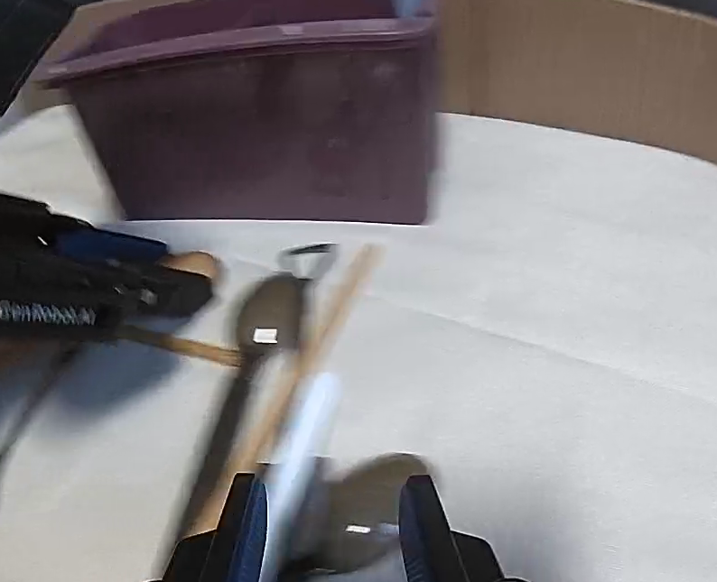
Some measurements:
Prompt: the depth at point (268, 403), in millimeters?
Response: 197 millimeters

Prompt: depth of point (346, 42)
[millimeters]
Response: 197 millimeters

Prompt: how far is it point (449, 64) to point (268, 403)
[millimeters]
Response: 251 millimeters

